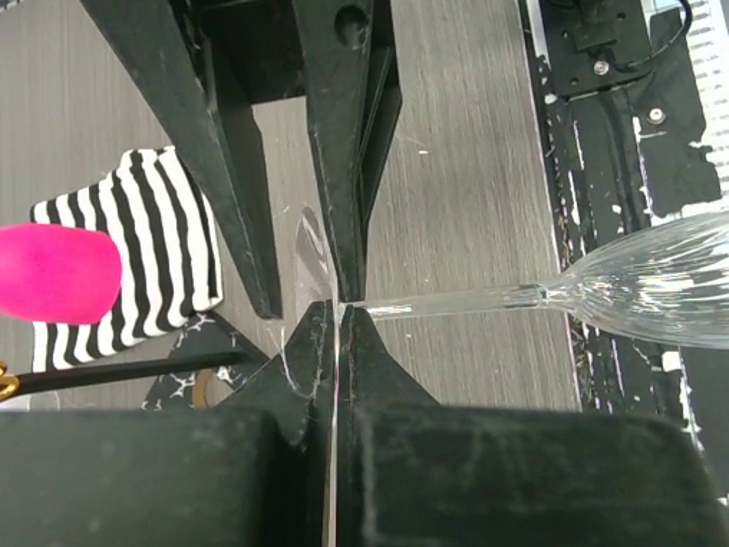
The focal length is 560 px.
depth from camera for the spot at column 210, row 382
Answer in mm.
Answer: 552 mm
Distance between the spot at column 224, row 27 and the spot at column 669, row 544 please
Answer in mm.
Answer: 142 mm
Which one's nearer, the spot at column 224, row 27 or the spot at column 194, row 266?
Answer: the spot at column 224, row 27
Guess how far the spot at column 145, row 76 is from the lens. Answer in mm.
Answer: 129 mm
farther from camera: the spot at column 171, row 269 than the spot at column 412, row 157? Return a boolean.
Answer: true
